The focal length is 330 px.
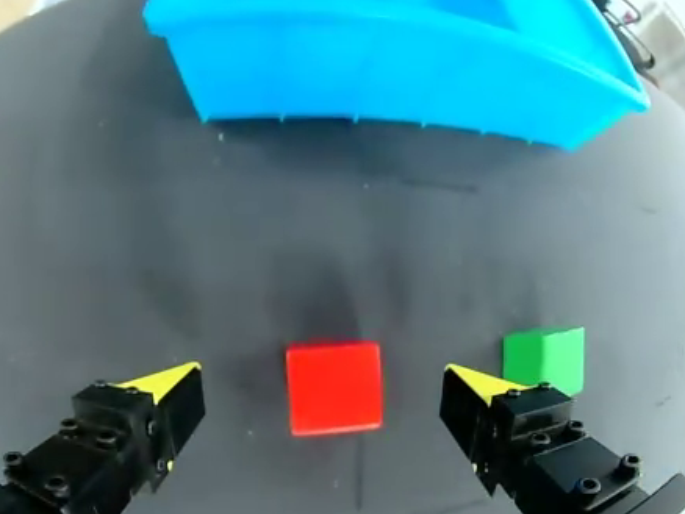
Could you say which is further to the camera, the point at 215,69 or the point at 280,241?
the point at 280,241

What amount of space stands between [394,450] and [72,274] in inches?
6.53

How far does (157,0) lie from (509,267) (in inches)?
7.23

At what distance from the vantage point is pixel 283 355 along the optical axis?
0.413 ft

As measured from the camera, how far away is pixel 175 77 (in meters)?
0.140

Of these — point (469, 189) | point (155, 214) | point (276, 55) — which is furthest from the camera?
point (469, 189)

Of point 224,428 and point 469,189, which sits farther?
point 469,189

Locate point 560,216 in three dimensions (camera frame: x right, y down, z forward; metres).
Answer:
(0.127, -0.022, 0.160)

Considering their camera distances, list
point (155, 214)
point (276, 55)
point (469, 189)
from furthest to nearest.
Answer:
point (469, 189) > point (155, 214) > point (276, 55)

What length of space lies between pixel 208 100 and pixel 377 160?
0.080 meters

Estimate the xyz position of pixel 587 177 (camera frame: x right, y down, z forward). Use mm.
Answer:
(164, -51, 171)

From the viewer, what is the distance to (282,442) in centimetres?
11.8

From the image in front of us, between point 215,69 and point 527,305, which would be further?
point 527,305

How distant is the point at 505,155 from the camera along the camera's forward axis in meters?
0.160

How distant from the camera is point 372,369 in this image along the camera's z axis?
0.333ft

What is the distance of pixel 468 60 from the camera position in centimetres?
10.2

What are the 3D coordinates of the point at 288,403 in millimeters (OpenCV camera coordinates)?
(-21, 59, 123)

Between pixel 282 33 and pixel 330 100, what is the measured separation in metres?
0.047

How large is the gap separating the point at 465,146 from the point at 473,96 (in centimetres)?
3.3

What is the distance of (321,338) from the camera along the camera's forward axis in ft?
0.423

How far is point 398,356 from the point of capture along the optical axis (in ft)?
0.432

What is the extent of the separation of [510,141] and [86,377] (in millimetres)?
248

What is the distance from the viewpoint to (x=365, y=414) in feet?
0.323
